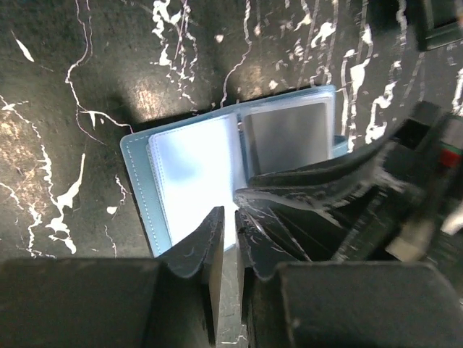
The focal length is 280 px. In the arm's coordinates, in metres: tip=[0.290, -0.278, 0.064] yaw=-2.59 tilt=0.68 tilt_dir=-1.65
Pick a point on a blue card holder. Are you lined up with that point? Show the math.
Blue card holder: at (140, 181)
Spot straight below the gripper: (198, 183)
Error right in the picture: about -0.036 m
Error up in the picture: about 0.006 m
Picture right, in the arm's axes = (cos(yaw), sin(yaw)) = (cos(-2.59), sin(-2.59)) = (-0.852, -0.524)
Picture up, in the arm's axes = (-sin(yaw), cos(yaw)) = (0.524, -0.852)
Move = error right * picture right + error up * picture up = -0.036 * (-0.852, -0.524) + 0.006 * (0.524, -0.852) = (0.034, 0.014) m
New position = tip + move = (0.290, -0.278) + (0.034, 0.014) = (0.324, -0.264) m
Length of the move = sqrt(0.034^2 + 0.014^2) = 0.037 m
Lined up (within 0.02 m)? 0.037 >= 0.02, so no
